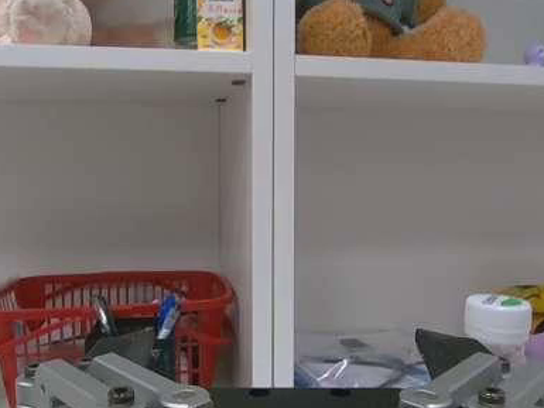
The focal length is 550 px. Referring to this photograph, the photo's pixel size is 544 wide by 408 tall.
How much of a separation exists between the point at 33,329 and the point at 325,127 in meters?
0.436

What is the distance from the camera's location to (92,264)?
0.691 metres

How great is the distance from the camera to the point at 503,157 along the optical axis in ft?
2.628

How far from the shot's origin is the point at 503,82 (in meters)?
0.532

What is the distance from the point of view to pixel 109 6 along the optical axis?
2.201 ft

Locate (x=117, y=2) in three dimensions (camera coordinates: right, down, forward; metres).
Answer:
(-0.188, -0.246, 0.672)

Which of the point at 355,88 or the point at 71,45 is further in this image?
the point at 355,88

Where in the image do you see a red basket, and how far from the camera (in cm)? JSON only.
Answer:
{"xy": [108, 322], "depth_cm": 49.1}

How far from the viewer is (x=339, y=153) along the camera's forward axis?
2.463 ft

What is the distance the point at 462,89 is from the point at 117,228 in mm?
434

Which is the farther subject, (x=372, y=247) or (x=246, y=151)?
(x=372, y=247)

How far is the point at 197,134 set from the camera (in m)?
0.707

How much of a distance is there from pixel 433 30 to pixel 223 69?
23.4 centimetres

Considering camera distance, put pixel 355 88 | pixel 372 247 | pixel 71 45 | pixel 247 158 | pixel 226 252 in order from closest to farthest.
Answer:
pixel 71 45 → pixel 247 158 → pixel 355 88 → pixel 226 252 → pixel 372 247

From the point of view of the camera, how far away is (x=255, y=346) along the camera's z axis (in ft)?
1.626

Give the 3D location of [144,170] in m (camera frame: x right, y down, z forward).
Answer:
(-0.160, -0.043, 0.696)

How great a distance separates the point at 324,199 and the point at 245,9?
0.312 metres

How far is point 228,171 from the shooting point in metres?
0.641
